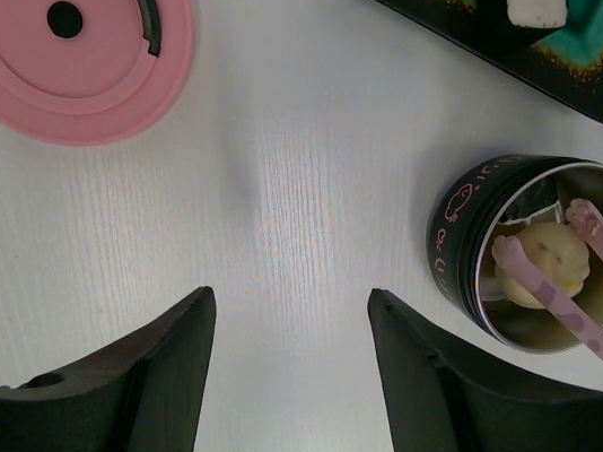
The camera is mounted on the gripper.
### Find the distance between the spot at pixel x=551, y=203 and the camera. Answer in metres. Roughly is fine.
0.27

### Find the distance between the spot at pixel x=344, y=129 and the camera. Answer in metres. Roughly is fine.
0.28

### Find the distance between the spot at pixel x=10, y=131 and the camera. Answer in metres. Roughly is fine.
0.24

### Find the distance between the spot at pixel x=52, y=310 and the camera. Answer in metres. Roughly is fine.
0.26

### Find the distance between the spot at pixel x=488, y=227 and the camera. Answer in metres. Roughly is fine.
0.24

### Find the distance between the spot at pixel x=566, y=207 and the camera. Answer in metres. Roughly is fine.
0.28

